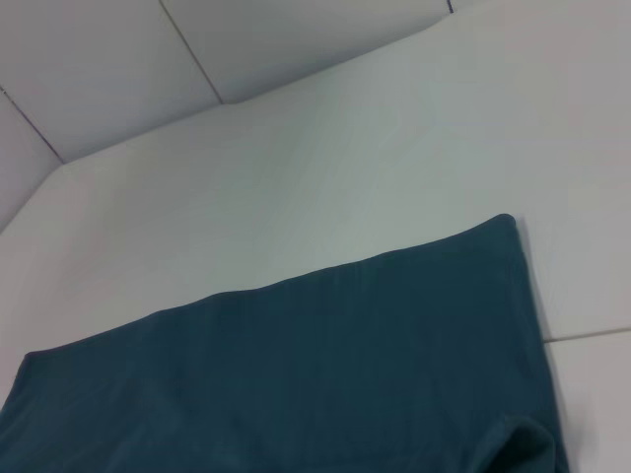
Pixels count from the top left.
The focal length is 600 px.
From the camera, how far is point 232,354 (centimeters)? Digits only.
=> 51.3
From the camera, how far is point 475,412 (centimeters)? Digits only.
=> 36.8
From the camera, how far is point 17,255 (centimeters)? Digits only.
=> 91.1
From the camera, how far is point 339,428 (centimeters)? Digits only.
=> 40.5
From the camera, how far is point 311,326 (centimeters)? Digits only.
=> 49.3
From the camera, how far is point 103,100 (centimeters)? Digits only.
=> 103.8
